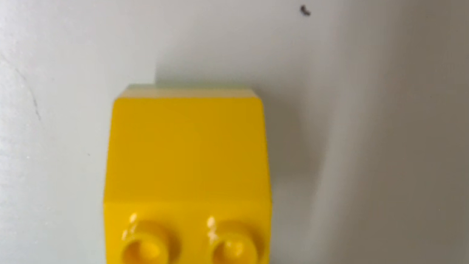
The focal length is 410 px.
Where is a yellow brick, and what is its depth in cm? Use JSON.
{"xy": [188, 177], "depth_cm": 8.5}
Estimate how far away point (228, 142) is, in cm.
9.1
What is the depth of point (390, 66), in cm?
12.1
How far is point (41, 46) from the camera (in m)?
0.111
